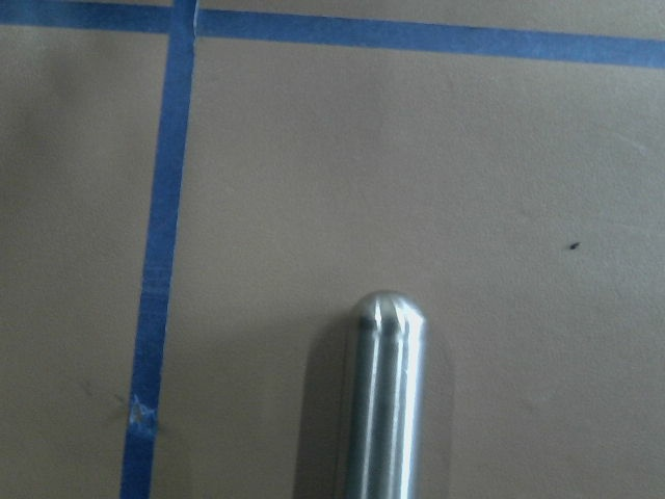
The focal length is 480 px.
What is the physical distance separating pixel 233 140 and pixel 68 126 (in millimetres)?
58

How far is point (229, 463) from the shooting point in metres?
0.157

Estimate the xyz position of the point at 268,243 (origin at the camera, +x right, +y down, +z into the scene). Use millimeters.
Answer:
(-21, -3, 161)

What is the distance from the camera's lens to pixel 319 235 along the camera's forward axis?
0.528 feet

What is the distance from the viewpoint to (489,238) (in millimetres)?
160

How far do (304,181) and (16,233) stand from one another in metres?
0.100

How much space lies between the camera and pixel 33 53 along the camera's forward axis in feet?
0.550

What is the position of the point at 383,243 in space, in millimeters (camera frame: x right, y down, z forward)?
(17, -3, 160)

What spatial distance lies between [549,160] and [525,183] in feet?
0.037

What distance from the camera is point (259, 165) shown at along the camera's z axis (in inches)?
6.42

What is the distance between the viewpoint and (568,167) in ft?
0.526

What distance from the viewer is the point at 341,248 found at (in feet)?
0.527

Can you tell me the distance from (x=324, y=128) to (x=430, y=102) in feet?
0.121

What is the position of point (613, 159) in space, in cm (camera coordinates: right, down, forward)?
(9.3, -3.1, 16.0)

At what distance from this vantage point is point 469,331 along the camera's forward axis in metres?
0.158

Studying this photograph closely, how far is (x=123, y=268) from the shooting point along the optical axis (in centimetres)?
16.2

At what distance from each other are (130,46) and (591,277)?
6.85 inches

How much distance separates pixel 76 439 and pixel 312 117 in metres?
0.132
